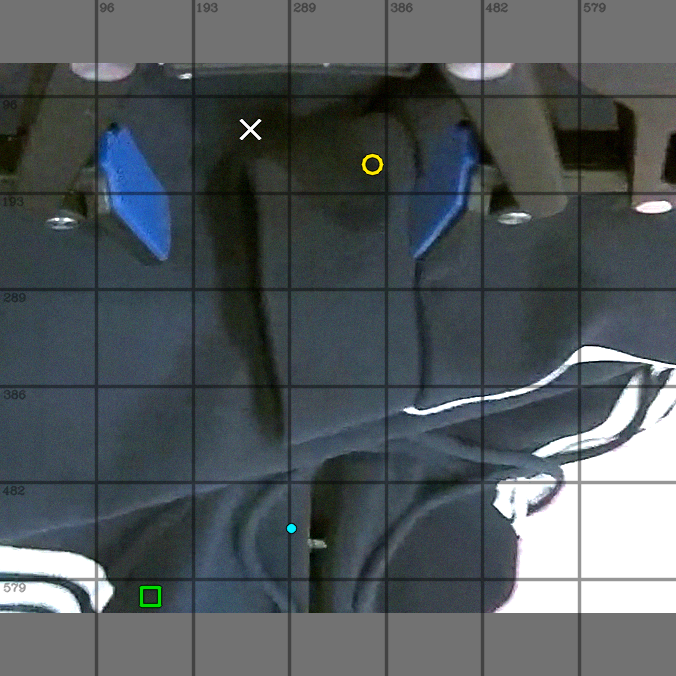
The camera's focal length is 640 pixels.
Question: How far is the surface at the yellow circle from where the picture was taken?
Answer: 152 millimetres

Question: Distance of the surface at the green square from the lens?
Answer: 227 millimetres

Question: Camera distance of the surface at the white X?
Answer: 151 millimetres

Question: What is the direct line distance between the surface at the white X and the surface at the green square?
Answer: 177 millimetres

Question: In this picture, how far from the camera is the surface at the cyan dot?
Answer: 249 millimetres

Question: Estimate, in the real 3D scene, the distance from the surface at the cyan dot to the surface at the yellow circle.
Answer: 155 millimetres

